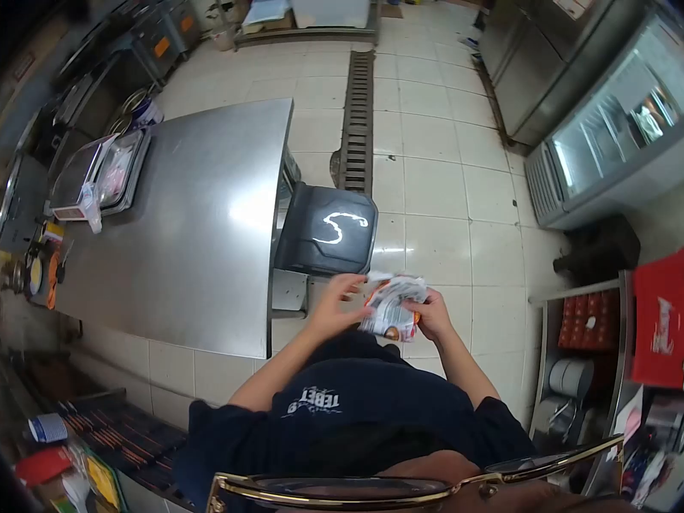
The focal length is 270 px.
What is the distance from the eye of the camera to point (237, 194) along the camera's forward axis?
1.940 feet

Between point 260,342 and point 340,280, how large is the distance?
228 millimetres

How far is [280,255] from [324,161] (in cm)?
82.9

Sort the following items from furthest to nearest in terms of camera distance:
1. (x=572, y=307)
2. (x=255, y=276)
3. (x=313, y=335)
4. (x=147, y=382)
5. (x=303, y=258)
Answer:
1. (x=147, y=382)
2. (x=572, y=307)
3. (x=303, y=258)
4. (x=255, y=276)
5. (x=313, y=335)

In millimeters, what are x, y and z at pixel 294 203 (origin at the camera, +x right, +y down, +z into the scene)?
(-174, -193, 949)

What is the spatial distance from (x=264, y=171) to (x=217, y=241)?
0.199m

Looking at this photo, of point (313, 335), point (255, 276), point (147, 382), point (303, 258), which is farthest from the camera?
point (147, 382)

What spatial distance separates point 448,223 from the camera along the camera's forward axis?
4.701 ft

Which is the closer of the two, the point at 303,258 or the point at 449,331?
the point at 449,331

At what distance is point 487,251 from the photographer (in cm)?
136.8

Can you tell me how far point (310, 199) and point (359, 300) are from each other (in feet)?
1.773

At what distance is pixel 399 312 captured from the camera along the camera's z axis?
0.456m

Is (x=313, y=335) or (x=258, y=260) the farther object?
(x=258, y=260)

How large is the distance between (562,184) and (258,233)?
1.612 meters

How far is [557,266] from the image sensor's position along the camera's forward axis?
121.8cm

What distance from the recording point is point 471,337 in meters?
1.253

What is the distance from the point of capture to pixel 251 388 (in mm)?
369

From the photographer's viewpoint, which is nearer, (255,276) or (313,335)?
(313,335)

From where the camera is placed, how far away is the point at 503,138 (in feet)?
4.930

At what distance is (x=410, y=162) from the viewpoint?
1483 millimetres

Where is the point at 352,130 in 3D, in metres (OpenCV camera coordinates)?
(0.058, -0.805, 1.551)

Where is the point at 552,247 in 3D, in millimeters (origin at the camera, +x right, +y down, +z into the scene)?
(1390, -63, 1338)

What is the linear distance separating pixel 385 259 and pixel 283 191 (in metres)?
0.666
